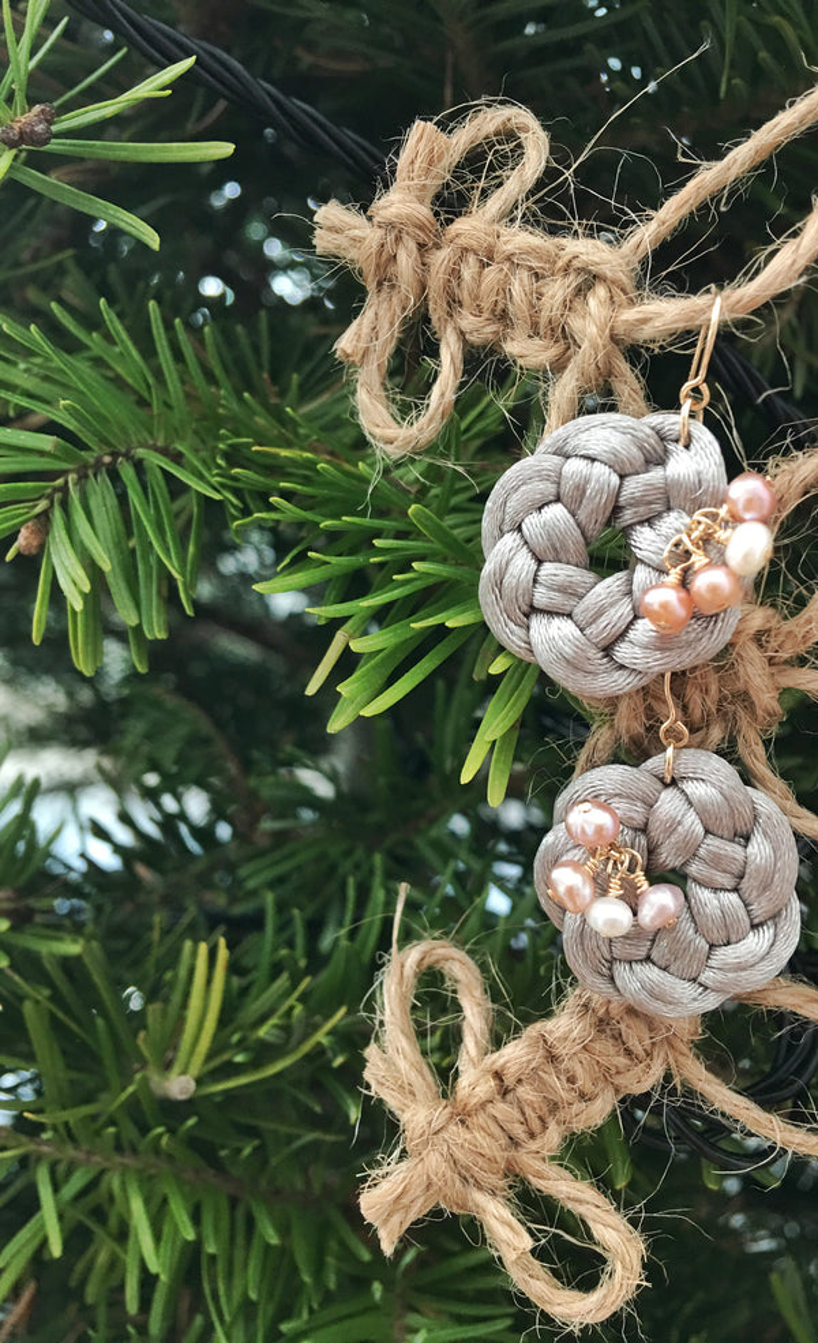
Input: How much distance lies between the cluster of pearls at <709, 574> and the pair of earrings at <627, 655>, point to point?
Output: About 13 mm.
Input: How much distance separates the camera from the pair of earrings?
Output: The depth is 164 mm.
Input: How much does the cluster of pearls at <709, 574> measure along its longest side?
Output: I'd put the cluster of pearls at <709, 574> at 19 mm.
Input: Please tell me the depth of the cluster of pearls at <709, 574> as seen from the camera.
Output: That's 157 mm.
